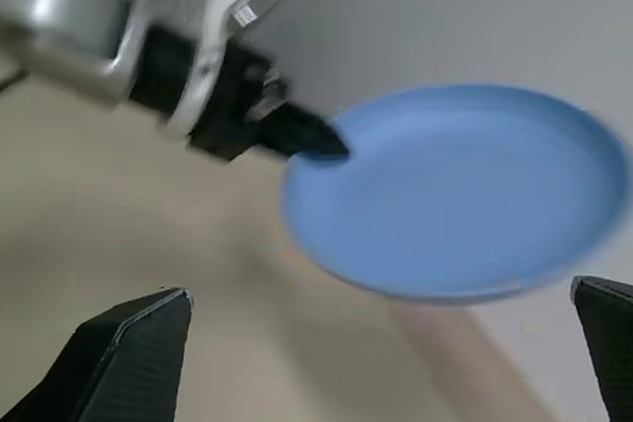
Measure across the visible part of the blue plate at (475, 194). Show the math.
Real size: about 21.1 cm
Edges: (284, 194), (632, 194)
Size in the image = 632 - 284 = 348 px
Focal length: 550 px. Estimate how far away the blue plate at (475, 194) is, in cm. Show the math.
Depth = focal length * real size / size in the image = 550 * 21.1 / 348 = 33.3 cm
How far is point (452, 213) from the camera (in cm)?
34.0
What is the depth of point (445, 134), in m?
0.39
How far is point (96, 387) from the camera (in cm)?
6.5
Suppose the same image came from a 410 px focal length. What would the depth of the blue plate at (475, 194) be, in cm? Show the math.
Depth = focal length * real size / size in the image = 410 * 21.1 / 348 = 24.9 cm
